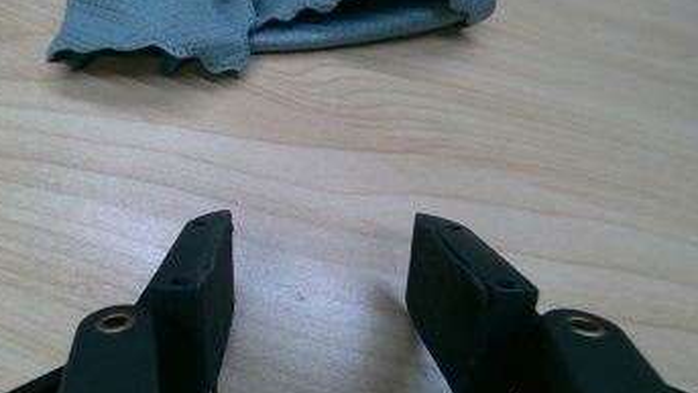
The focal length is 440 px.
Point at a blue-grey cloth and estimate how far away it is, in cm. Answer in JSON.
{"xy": [212, 25], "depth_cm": 13.7}
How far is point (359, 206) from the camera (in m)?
0.126
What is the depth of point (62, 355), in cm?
9.9
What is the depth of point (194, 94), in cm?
14.3
